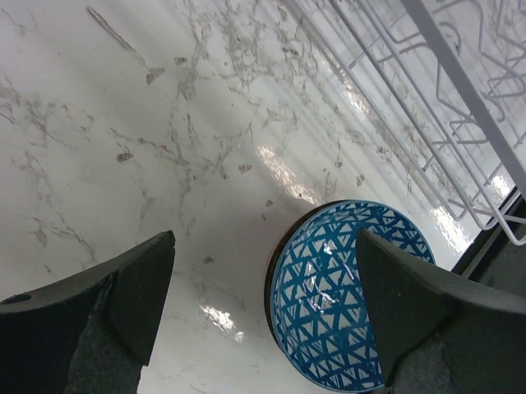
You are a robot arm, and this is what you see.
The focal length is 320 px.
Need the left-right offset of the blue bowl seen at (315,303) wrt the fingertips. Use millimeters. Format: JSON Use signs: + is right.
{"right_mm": 37}
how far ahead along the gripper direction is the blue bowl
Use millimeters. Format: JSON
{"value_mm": 12}
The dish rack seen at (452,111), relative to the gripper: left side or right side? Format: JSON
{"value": "right"}
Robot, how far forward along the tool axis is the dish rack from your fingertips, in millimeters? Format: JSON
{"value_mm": 184}
